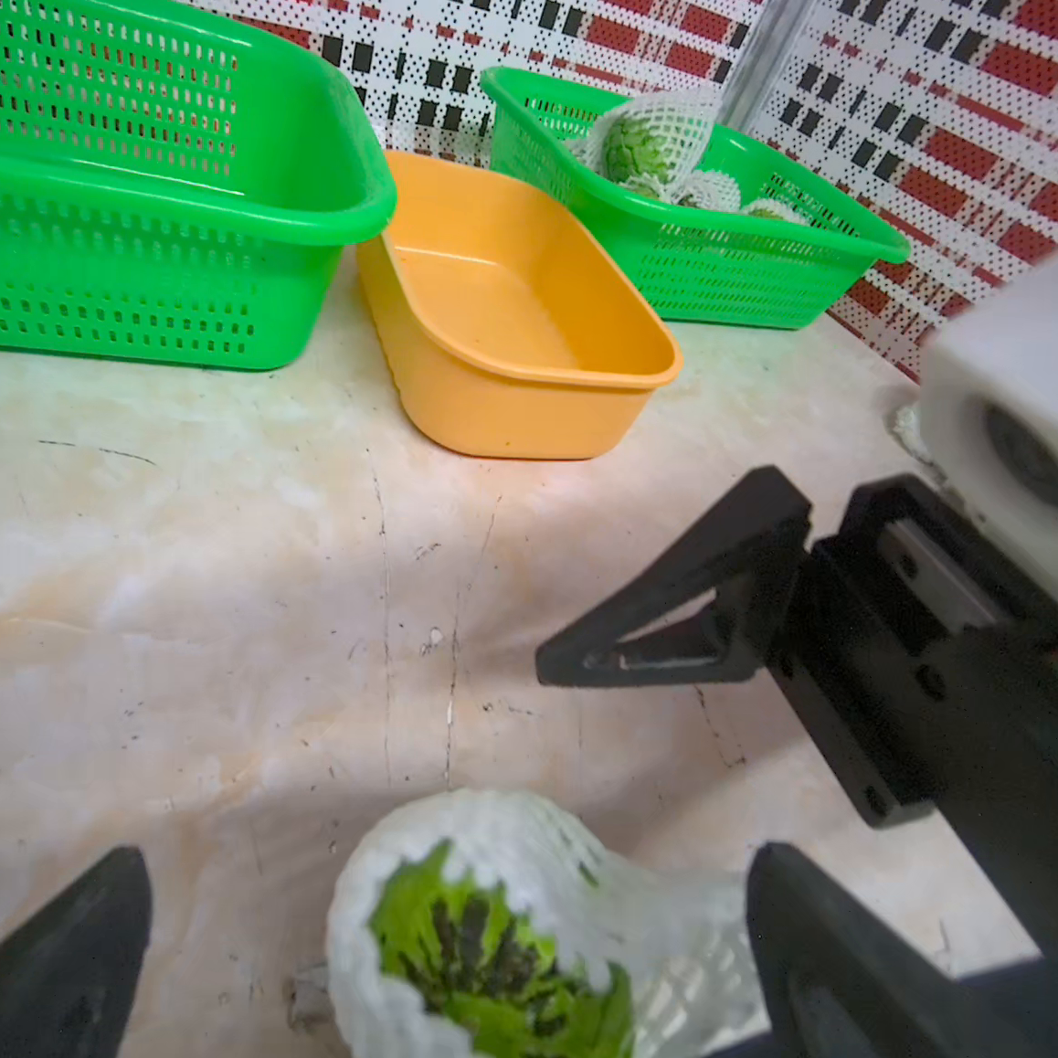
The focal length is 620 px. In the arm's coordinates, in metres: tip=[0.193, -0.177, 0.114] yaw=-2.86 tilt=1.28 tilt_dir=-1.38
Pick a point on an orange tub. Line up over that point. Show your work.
Orange tub: pixel (550, 304)
Spot straight below the gripper: (378, 973)
Gap right in the picture ≈ 0.105 m
Gap up in the picture ≈ 0.408 m
Picture right, in the arm's axes = (cos(yaw), sin(yaw)) = (cos(-2.86), sin(-2.86)) = (-0.961, -0.278)
Picture up, in the arm's axes = (-sin(yaw), cos(yaw)) = (0.278, -0.961)
Move = gap right × picture right + gap up × picture up = 0.105 × (-0.961, -0.278) + 0.408 × (0.278, -0.961) = (0.013, -0.421) m
New position = tip + move = (0.193, -0.177) + (0.013, -0.421) = (0.206, -0.598) m
Distance to move = √(0.013² + (-0.421)²) = 0.421 m
Lined up to begin with (within 0.02 m)? 0.421 ≥ 0.02, so no
